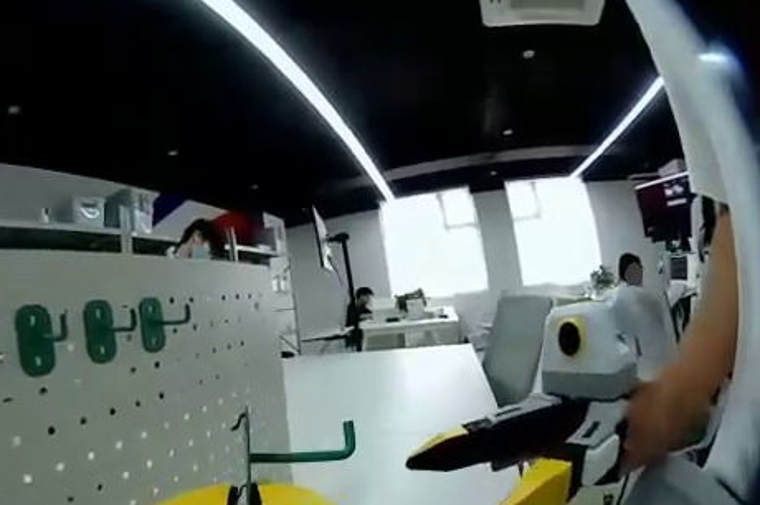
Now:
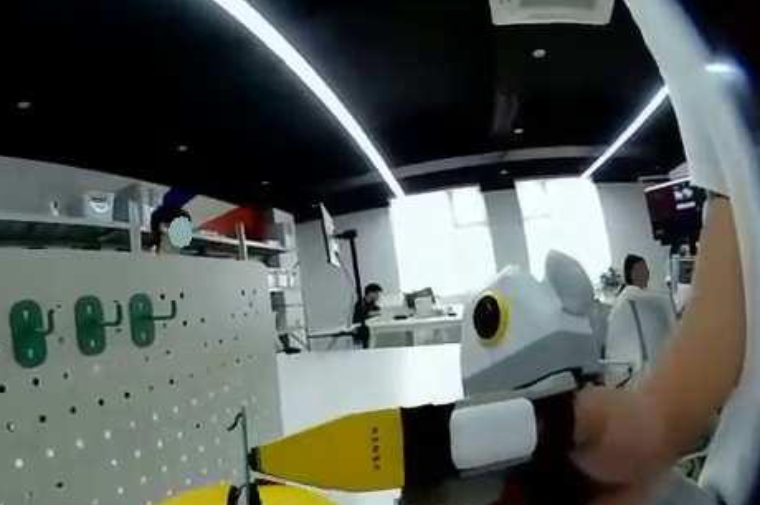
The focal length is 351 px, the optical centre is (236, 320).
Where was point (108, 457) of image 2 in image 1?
[119, 469]
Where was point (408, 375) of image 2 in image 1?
[409, 377]
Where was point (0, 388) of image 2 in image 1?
[6, 398]
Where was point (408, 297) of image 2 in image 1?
[400, 300]
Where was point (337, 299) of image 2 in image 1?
[329, 303]
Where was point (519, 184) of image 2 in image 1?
[509, 184]
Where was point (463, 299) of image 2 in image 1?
[453, 301]
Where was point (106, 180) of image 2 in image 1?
[96, 186]
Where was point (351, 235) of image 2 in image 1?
[342, 238]
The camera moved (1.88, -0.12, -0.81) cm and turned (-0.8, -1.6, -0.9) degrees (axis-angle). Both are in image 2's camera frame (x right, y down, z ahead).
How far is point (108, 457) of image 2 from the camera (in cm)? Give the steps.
Same point in image 1: (119, 469)
Lens distortion: too large to triangulate
Depth ≈ 24.8 cm
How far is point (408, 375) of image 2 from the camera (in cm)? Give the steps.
Same point in image 1: (409, 377)
Lens distortion: too large to triangulate
Depth ≈ 118.6 cm
